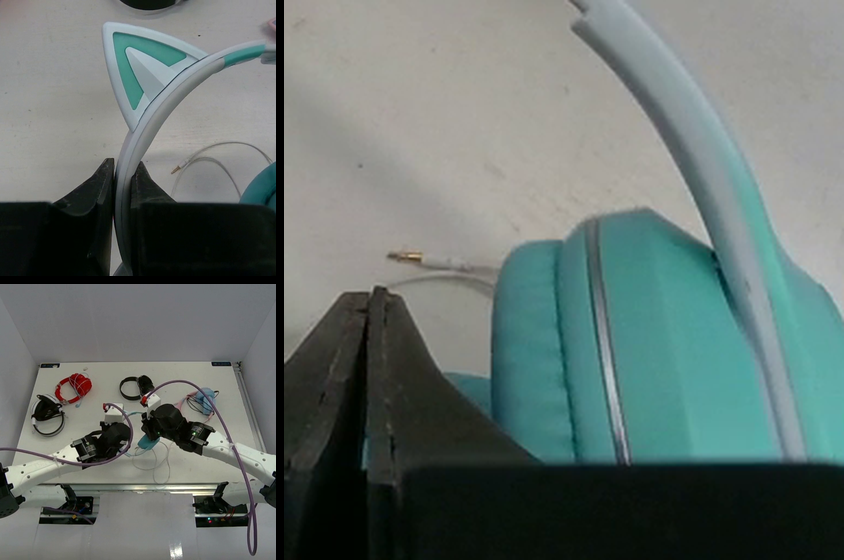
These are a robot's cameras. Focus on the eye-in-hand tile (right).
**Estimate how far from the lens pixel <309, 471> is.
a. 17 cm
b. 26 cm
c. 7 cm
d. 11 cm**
c

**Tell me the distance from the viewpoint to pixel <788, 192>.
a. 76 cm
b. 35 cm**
b

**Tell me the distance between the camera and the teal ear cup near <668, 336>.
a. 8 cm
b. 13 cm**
b

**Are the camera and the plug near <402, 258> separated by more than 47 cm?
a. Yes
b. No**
b

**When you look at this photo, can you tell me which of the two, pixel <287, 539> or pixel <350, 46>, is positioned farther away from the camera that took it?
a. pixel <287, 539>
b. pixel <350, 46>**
b

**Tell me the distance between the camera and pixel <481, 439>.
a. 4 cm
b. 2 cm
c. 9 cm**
c

